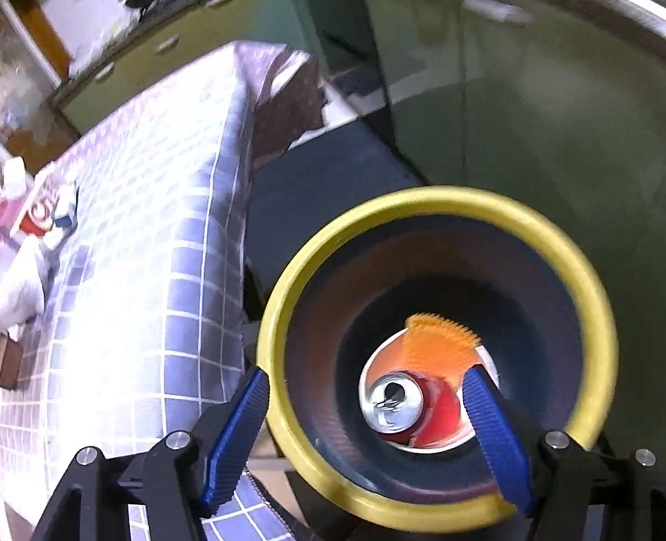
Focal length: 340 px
which nearer the surface at [520, 182] vs the surface at [495, 429] ... surface at [495, 429]
the red drink can seen at [412, 404] depth (from camera) (cm) ... 26.2
which farther the surface at [549, 68] vs the surface at [201, 282] ... surface at [549, 68]
the surface at [363, 432] observed depth (cm) ... 27.1
distance from camera to the surface at [553, 86] (cm) ... 32.6
range the red drink can seen at [412, 404] to the surface at [549, 68] (cm) ... 43.9
lens-to-surface at [152, 406] distance (cm) ... 17.2
